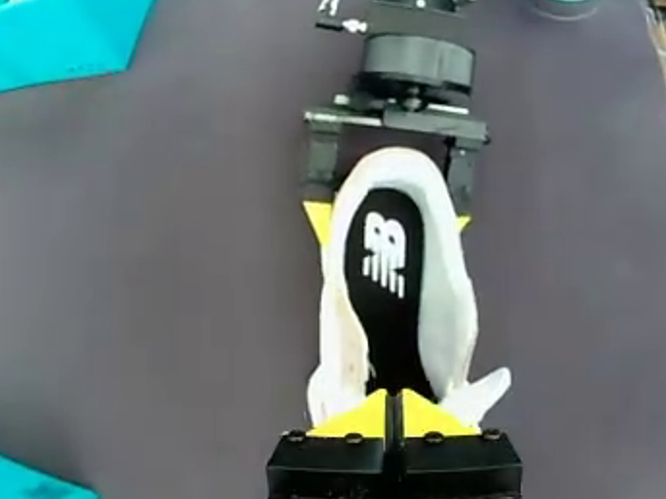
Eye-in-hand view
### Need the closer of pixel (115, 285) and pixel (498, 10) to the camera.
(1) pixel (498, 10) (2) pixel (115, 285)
(2)

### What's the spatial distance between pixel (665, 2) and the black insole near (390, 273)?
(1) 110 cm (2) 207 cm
(2)

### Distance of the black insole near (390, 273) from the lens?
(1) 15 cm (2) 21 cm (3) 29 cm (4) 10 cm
(3)

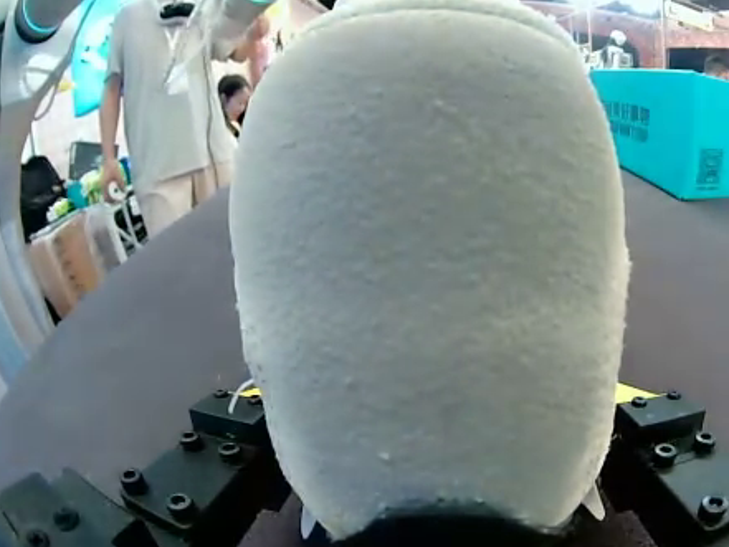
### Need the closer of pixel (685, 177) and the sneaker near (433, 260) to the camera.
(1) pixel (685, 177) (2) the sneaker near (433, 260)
(2)

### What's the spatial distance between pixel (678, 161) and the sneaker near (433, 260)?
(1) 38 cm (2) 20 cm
(1)

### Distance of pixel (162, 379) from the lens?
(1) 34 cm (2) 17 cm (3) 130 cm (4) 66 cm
(2)

